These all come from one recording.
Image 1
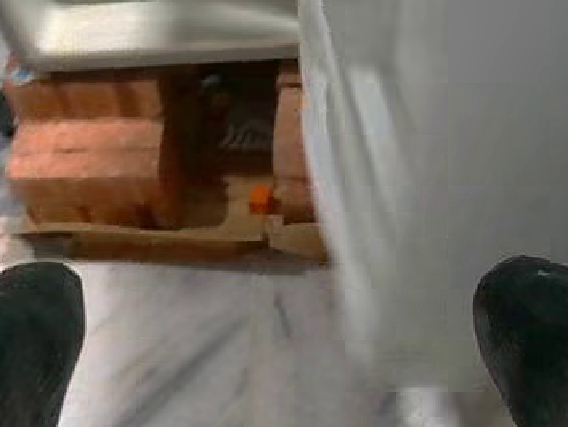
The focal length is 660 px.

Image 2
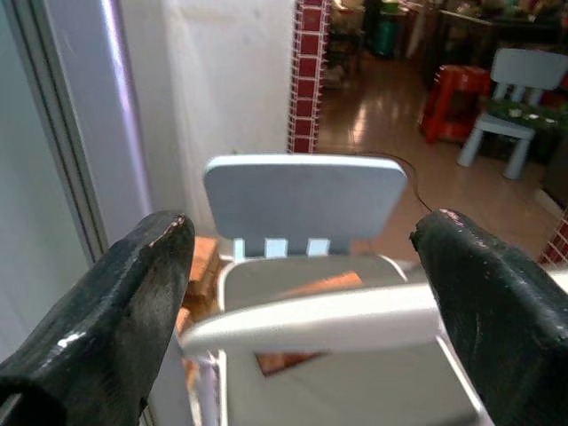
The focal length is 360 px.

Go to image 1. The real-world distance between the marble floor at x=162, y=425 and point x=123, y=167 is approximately 316 millimetres.
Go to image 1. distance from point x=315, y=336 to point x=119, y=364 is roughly 245 millimetres
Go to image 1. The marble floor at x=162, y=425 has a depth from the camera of 739 millimetres.
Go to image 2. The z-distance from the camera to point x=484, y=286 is 71 millimetres.
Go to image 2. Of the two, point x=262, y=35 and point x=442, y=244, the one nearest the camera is point x=442, y=244.
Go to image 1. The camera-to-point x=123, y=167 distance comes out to 801 millimetres.
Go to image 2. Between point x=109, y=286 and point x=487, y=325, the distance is 73 millimetres.
